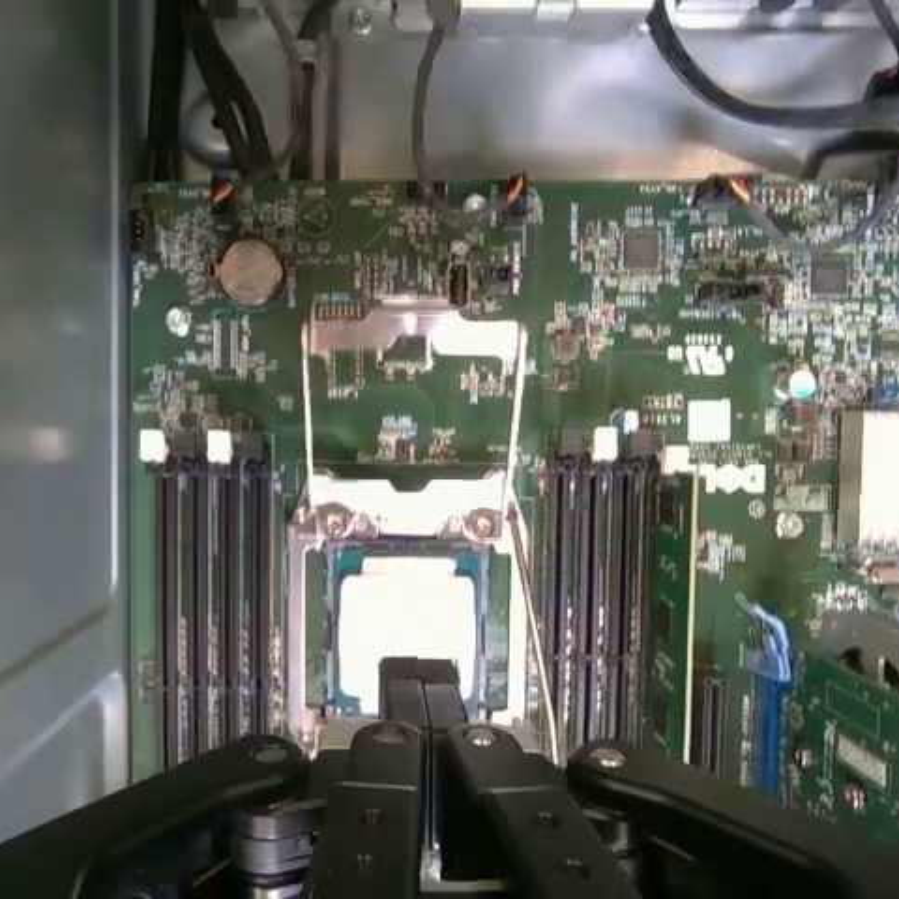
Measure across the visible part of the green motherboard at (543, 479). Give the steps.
Real span ≈ 17.4 cm
Endpoints: (540, 735), (547, 183)
Apparent span = √((547 − 540)² + (735 − 183)²) = 552 px
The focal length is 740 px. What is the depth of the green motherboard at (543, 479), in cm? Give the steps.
Distance = focal length × real span / apparent span = 740 × 17.4 / 552 = 23.3 cm
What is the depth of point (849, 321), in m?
0.227
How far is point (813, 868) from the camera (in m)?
0.080
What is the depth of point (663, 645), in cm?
21.8
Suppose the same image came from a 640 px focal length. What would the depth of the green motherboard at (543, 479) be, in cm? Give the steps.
Distance = focal length × real span / apparent span = 640 × 17.4 / 552 = 20.2 cm
